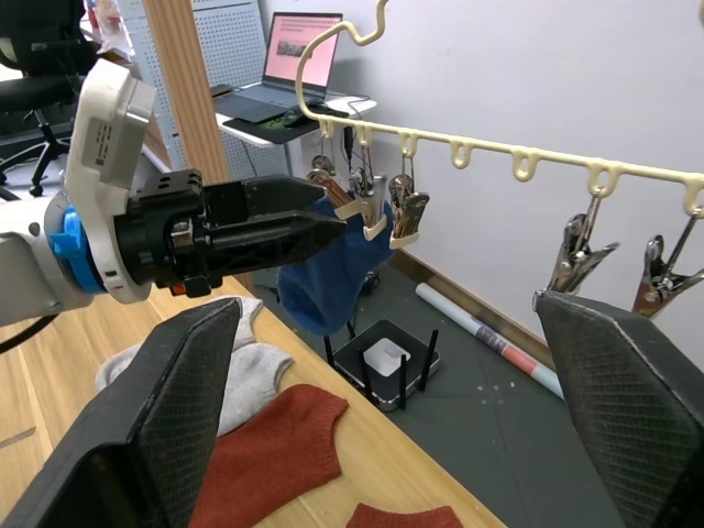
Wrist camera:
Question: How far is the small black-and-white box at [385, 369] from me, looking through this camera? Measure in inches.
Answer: The depth is 43 inches.

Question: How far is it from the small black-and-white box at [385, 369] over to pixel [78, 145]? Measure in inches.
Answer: My estimate is 39 inches.

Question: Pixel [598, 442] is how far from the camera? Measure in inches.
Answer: About 3 inches from the camera.

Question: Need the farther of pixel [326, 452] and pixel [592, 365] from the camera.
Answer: Looks like pixel [326, 452].

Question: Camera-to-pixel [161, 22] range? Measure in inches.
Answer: It's 18 inches away.

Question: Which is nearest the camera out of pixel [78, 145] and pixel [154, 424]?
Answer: Closer: pixel [154, 424]

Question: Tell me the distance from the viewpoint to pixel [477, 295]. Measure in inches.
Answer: Somewhere near 53 inches.

